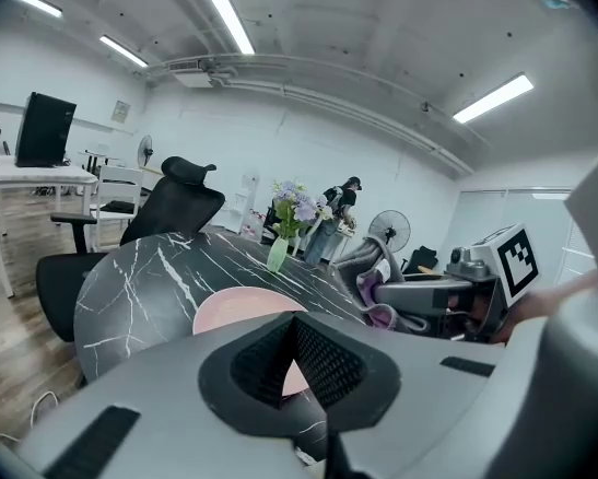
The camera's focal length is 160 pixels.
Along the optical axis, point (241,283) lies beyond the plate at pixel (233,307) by 0.11 meters.
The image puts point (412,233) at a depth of 2.93 meters.
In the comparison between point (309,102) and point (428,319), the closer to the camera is point (428,319).
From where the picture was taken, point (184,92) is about 2.73 meters away.
